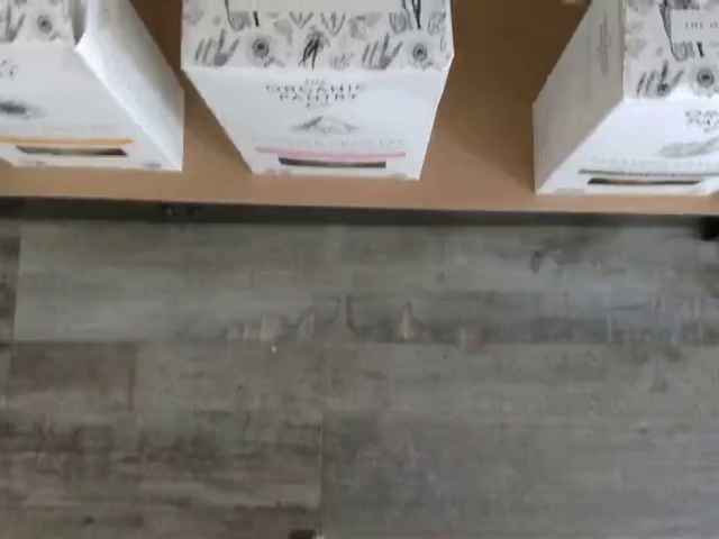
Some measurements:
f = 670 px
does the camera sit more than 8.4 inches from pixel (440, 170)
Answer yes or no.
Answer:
yes
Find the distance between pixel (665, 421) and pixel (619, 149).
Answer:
About 10.0 inches.
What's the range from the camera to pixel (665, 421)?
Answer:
20.7 inches or so.
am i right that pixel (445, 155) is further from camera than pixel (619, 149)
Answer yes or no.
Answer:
yes
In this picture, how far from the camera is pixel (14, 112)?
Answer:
Roughly 14.9 inches.
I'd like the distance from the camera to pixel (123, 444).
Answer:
Maybe 20.7 inches.
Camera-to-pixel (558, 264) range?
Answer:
About 21.5 inches.
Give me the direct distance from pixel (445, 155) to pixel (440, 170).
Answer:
It's about 0.4 inches.
